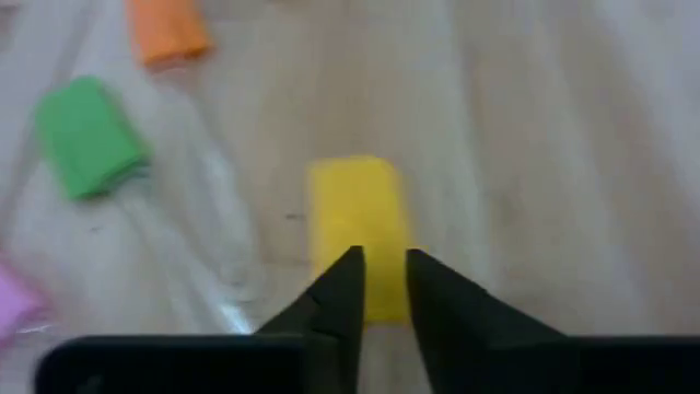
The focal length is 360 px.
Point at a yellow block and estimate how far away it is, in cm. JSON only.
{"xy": [377, 306], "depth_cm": 10.6}
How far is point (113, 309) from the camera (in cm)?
11.6
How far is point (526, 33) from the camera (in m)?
0.156
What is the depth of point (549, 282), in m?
0.111
